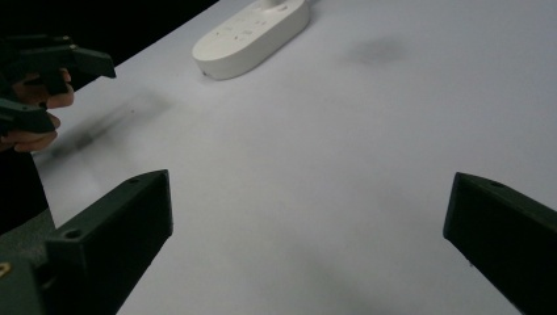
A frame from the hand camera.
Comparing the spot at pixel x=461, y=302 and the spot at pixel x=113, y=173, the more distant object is the spot at pixel x=113, y=173.
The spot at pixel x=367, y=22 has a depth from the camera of 34 cm.
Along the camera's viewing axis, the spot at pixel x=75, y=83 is 51 cm out.
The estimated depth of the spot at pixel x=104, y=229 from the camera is 6 cm.
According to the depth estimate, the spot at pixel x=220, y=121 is 30 cm from the camera.
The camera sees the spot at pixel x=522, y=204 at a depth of 7 cm.
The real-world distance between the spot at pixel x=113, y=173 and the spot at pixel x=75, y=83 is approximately 32 cm.
